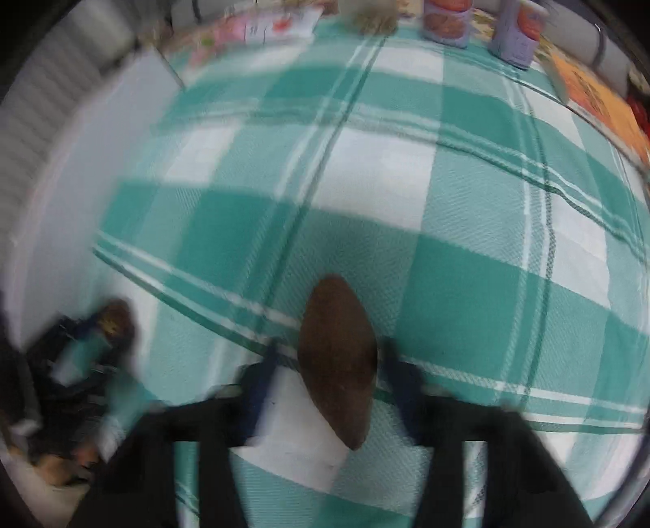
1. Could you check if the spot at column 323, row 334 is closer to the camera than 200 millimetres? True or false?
True
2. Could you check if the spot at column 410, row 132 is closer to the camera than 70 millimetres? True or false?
False
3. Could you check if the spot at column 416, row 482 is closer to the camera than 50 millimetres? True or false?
False
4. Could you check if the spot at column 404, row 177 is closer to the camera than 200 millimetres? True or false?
True
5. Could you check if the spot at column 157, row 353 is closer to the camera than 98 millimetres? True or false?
False
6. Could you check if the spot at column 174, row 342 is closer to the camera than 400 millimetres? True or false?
True
